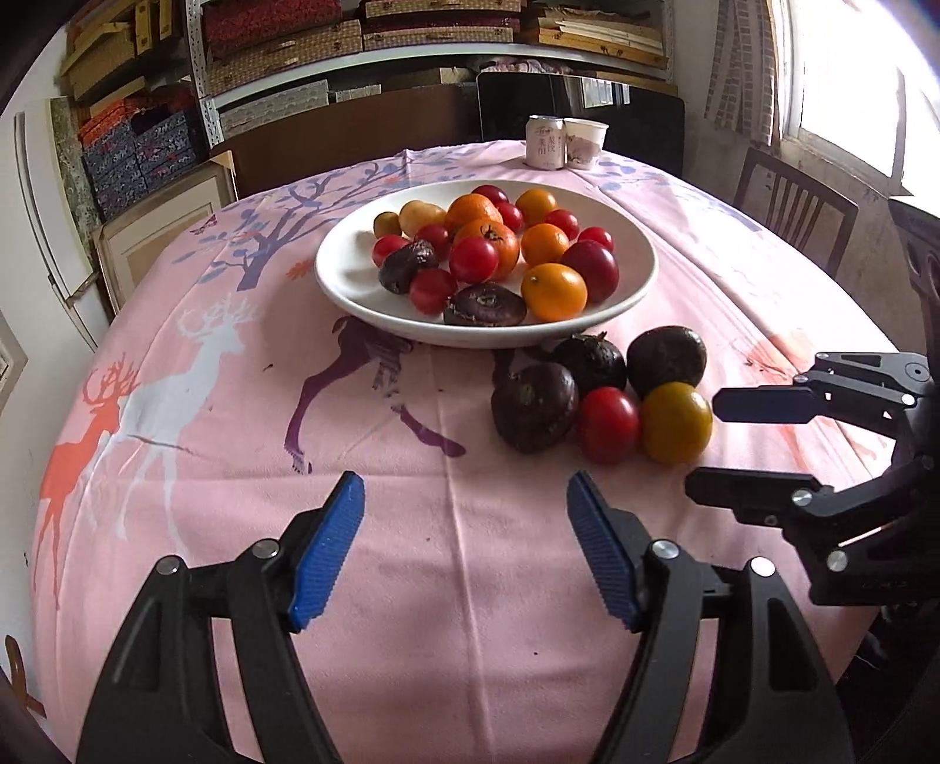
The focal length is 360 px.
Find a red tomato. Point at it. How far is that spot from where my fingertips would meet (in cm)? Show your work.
Where the fingertips would meet: pixel (464, 481), depth ≈ 13.1 cm
Red tomato: pixel (608, 424), depth ≈ 14.4 cm
Forward = object depth − fingertip depth = 14.4 − 13.1 = 1.3 cm
Right of the fingertips ≈ 6.1 cm
Down from the fingertips ≈ -1.9 cm
Total distance = √(forward² + right² + down²) = √(1.3² + 6.1² + (-1.9)²) = 6.5 cm
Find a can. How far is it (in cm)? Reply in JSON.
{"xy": [544, 142], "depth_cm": 46.6}
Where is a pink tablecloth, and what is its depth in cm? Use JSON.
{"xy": [410, 529], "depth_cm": 14.3}
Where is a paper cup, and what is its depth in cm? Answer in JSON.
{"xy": [584, 142], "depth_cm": 46.2}
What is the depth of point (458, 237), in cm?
23.2
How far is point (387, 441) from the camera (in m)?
0.17
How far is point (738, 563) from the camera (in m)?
0.11
